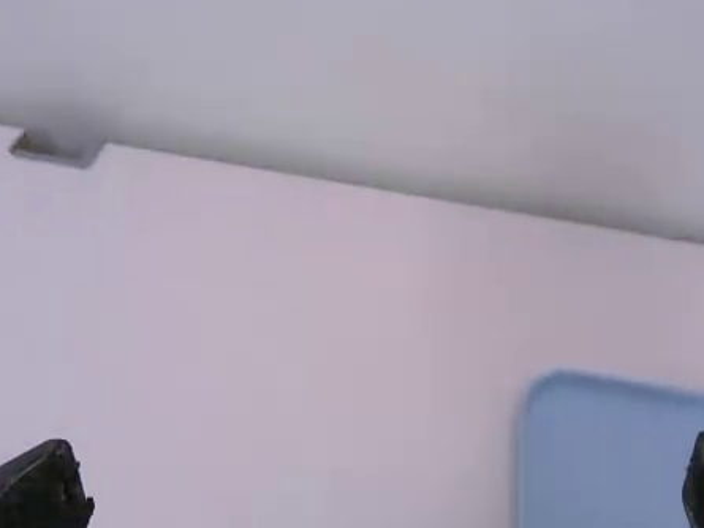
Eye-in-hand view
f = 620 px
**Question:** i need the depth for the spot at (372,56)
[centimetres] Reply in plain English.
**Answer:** The spot at (372,56) has a depth from the camera of 43.1 cm.

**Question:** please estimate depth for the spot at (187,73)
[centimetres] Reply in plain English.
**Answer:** The camera depth at the spot at (187,73) is 46.5 cm.

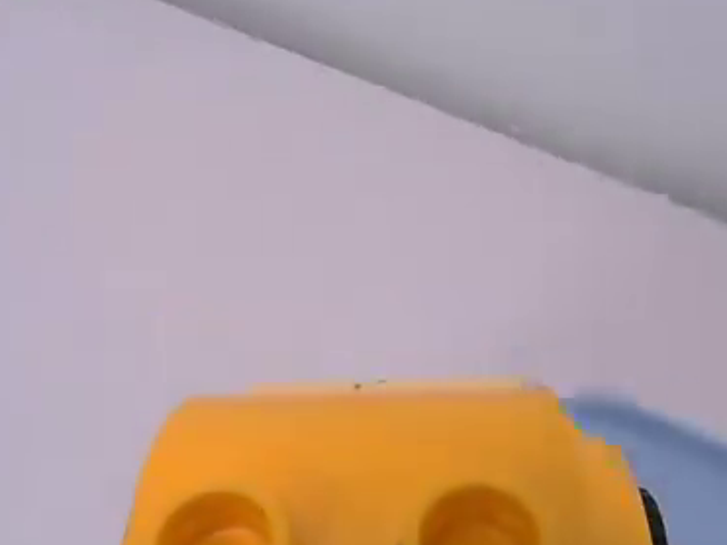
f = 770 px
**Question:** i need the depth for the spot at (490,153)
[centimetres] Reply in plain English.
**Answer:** The spot at (490,153) has a depth from the camera of 39.6 cm.

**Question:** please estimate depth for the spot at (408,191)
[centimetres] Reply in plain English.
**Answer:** The camera depth at the spot at (408,191) is 36.9 cm.

